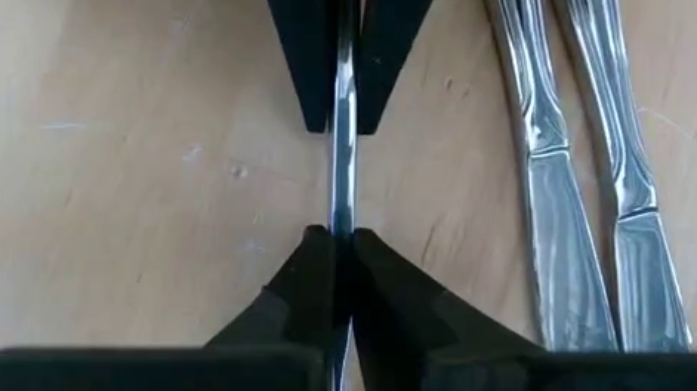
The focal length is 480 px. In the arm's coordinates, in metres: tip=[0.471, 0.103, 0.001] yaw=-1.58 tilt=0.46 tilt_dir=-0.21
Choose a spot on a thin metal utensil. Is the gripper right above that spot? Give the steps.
Thin metal utensil: pixel (657, 320)
Going straight down, the gripper lands at: (338, 245)
Offset right in the image ≈ 0.086 m
Offset up in the image ≈ -0.020 m
Image right, in the arm's axes = (cos(yaw), sin(yaw)) = (cos(-1.58), sin(-1.58)) = (-0.009, -1.000)
Image up, in the arm's axes = (-sin(yaw), cos(yaw)) = (1.000, -0.009)
Move = offset right × image right + offset up × image up = 0.086 × (-0.009, -1.000) + (-0.020) × (1.000, -0.009) = (-0.021, -0.086) m
Target = tip + move = (0.471, 0.103) + (-0.021, -0.086) = (0.450, 0.017) m
Distance to move = √((-0.021)² + (-0.086)²) = 0.089 m
Lined up (within 0.02 m)? 0.089 ≥ 0.02, so no
